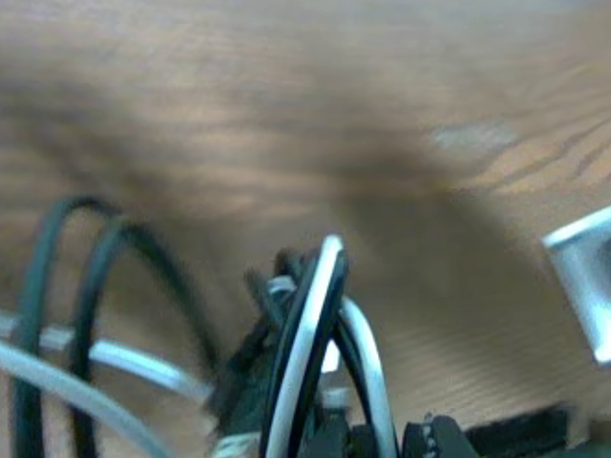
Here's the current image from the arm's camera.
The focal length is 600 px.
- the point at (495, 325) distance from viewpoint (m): 0.375
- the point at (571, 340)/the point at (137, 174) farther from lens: point at (571, 340)
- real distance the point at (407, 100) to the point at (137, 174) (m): 0.193
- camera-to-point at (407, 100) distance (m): 0.409
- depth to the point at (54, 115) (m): 0.297
